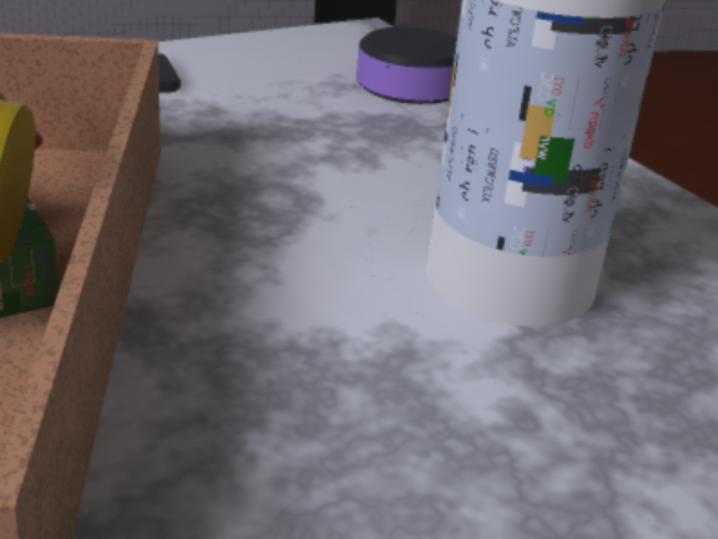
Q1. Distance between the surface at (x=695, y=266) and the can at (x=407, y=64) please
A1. 26.1 cm

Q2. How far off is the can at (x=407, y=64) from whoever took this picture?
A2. 69.7 cm

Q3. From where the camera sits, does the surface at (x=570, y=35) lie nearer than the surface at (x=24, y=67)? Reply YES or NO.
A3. YES

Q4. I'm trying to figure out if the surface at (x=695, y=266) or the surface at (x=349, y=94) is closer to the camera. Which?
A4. the surface at (x=695, y=266)

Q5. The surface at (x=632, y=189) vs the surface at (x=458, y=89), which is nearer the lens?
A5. the surface at (x=458, y=89)

